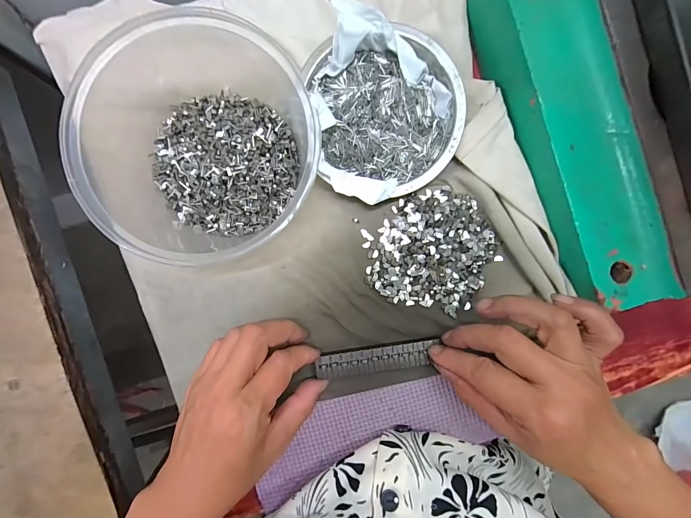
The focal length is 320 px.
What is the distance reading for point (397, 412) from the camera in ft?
0.85

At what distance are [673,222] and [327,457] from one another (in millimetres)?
288

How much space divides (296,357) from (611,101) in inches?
10.28

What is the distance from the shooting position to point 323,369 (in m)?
0.24

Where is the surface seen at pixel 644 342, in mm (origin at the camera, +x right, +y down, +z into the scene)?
(251, 70, 271)

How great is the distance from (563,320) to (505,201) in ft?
0.31

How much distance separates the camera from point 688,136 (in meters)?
0.19

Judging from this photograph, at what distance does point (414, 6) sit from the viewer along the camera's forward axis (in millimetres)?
243

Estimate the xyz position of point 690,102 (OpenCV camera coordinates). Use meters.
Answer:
(0.194, -0.088, 0.181)

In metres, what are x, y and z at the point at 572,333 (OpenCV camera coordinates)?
(0.128, 0.042, 0.182)

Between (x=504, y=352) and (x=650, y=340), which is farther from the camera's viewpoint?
(x=650, y=340)

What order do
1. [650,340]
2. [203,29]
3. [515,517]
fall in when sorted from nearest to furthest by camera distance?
[203,29] < [515,517] < [650,340]

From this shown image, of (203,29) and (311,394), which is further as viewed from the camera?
(311,394)

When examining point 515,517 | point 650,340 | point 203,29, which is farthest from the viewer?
point 650,340

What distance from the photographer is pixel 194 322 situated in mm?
252

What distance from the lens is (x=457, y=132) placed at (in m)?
0.23

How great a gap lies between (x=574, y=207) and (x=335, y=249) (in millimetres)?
166

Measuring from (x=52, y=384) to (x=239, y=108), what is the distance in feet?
0.76

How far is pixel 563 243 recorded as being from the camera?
229 mm

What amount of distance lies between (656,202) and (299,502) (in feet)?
1.01

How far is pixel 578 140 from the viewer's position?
0.690 feet

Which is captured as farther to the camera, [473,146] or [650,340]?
[650,340]

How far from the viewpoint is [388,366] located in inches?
9.67
